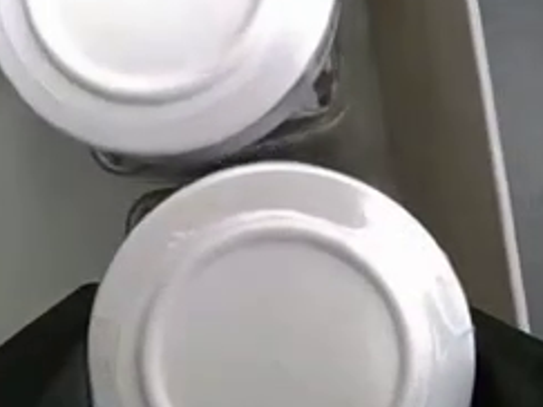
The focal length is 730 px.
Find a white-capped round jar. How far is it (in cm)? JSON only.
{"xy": [282, 327], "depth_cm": 8.3}
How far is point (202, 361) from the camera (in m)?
0.083
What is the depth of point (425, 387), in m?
0.081
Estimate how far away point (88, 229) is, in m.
0.207
